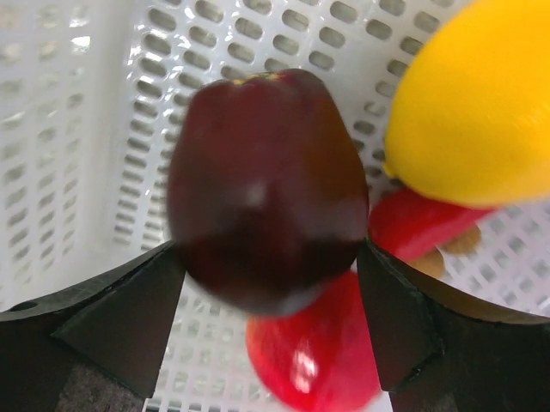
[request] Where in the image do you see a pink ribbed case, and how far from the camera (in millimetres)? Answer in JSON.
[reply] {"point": null, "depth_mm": null}
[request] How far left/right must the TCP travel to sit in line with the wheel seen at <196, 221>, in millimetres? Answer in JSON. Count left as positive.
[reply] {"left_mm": null}
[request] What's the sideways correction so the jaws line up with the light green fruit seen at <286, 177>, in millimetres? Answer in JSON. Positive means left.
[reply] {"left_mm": null}
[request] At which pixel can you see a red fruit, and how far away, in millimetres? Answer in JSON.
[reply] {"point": [309, 365], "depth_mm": 145}
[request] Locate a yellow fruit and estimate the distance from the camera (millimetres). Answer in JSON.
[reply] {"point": [473, 103], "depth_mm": 98}
